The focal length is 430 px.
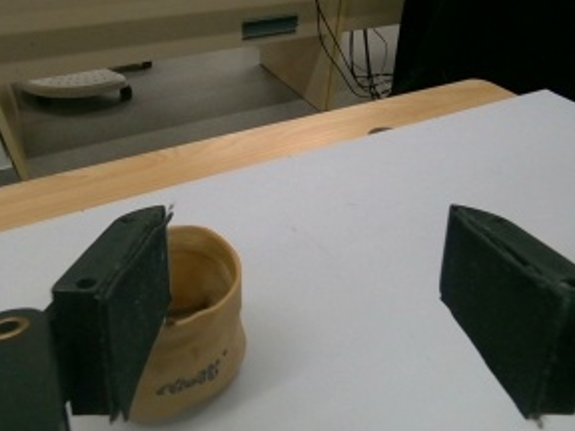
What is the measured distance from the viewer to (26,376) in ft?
0.177

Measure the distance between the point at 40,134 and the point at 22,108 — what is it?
0.249 metres

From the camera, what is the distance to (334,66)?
1.743 m

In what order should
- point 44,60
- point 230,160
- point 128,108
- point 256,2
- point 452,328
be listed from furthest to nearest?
point 128,108 → point 256,2 → point 44,60 → point 230,160 → point 452,328

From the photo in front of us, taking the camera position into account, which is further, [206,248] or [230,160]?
[230,160]

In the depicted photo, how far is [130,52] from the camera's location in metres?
1.316

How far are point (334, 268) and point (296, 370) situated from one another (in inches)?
3.50

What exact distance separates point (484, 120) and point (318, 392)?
16.03 inches

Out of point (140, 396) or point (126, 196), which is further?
point (126, 196)

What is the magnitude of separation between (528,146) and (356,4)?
4.409 feet

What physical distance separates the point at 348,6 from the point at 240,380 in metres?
1.631

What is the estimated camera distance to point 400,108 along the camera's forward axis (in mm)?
578

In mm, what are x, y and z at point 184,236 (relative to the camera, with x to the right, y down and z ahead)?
(-57, 11, 235)

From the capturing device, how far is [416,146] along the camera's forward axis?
1.531 ft

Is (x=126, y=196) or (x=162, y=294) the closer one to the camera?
(x=162, y=294)

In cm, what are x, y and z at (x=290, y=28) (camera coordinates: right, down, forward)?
(0.9, -67.4, 154.7)

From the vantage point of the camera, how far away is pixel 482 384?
26.2cm

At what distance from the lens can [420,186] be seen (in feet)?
1.351

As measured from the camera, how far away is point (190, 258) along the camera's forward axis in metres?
0.244

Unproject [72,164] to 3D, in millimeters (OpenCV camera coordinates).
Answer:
(-731, -174, 1421)

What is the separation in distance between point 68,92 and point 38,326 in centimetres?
184.4

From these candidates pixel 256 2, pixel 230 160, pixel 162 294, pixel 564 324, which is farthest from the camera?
pixel 256 2

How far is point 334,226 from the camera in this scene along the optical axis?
1.179ft
